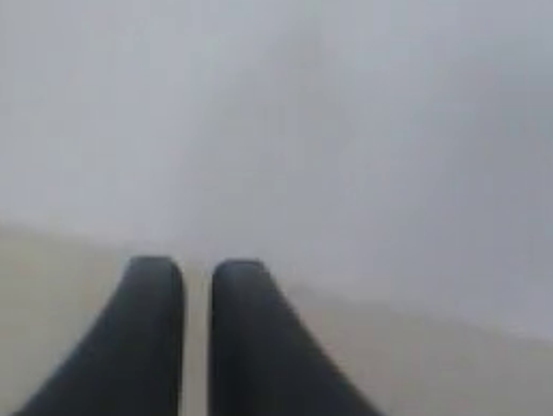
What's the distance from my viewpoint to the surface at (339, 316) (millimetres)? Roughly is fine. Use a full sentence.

The range from the camera to the surface at (339, 316) is 705mm.

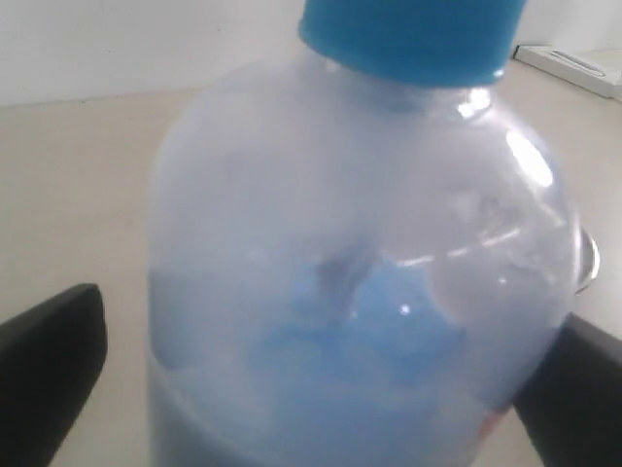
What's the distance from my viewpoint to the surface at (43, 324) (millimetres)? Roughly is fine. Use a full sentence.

The range from the camera to the surface at (43, 324) is 93mm.

